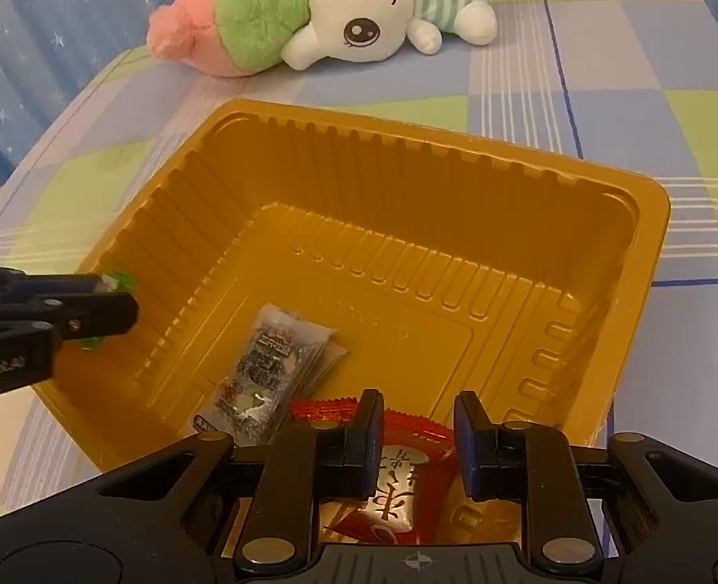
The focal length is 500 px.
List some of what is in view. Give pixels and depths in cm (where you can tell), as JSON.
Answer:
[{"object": "orange plastic tray", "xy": [645, 246], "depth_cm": 16.8}, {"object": "pink-and-green carrot", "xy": [337, 3], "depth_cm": 37.4}, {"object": "red snack packet", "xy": [399, 485], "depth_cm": 18.3}, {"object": "grey-and-clear packet", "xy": [269, 365]}]

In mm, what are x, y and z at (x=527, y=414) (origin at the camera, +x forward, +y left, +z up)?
(213, -73, -55)

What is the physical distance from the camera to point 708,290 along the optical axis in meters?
0.22

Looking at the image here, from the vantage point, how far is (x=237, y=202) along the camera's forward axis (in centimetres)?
32.9

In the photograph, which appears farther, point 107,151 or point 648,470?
point 107,151

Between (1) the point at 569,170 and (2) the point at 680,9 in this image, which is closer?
(1) the point at 569,170

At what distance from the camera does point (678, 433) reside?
187 millimetres

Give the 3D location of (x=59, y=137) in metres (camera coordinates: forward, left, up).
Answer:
(0.557, 0.390, 0.192)

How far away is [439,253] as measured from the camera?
0.28m

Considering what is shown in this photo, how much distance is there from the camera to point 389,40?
1.307 ft

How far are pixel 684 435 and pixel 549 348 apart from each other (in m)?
0.08

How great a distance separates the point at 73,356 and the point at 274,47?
1.008 feet

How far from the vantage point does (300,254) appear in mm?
308

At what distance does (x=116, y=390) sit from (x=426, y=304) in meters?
0.19

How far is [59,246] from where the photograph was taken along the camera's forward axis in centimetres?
41.0

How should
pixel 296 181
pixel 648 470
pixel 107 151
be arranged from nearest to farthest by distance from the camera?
1. pixel 648 470
2. pixel 296 181
3. pixel 107 151

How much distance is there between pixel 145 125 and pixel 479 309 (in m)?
0.41

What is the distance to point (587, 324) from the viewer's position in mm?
209
